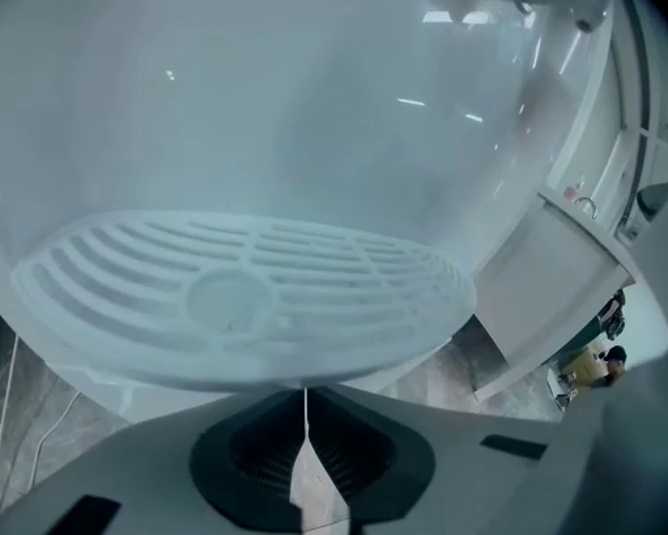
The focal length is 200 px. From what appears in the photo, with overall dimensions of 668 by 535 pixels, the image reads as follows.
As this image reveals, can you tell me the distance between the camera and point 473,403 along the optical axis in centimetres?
63.6

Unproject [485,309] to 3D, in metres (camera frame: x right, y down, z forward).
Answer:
(0.675, 0.169, 0.764)

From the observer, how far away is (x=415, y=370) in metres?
0.659

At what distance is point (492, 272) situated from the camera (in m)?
0.749

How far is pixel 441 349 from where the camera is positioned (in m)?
0.815

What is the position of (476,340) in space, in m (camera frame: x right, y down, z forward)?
(0.858, 0.412, 1.013)

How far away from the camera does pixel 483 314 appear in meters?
0.773

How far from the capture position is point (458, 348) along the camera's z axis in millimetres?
880

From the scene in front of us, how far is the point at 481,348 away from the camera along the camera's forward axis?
0.969m

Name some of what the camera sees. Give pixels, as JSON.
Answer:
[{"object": "round slotted drip tray", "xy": [245, 298]}]

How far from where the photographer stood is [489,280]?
2.485ft
